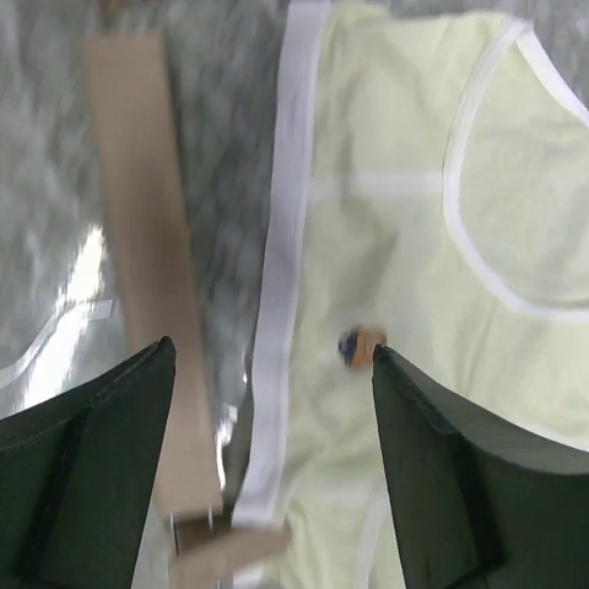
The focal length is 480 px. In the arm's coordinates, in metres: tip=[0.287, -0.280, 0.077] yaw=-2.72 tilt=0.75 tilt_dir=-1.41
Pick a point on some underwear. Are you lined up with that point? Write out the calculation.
Underwear: at (457, 209)
Spot straight below the gripper: (246, 315)
Gap right in the image ≈ 0.098 m
Gap up in the image ≈ 0.047 m
Image right, in the arm's axes = (cos(yaw), sin(yaw)) = (cos(-2.72), sin(-2.72)) = (-0.912, -0.409)
Image up, in the arm's axes = (-sin(yaw), cos(yaw)) = (0.409, -0.912)
Move = gap right × image right + gap up × image up = 0.098 × (-0.912, -0.409) + 0.047 × (0.409, -0.912) = (-0.070, -0.083) m
Target = tip + move = (0.287, -0.280) + (-0.070, -0.083) = (0.217, -0.363) m
Length of the move = √((-0.070)² + (-0.083)²) = 0.109 m
Lined up (within 0.02 m)? 0.109 ≥ 0.02, so no
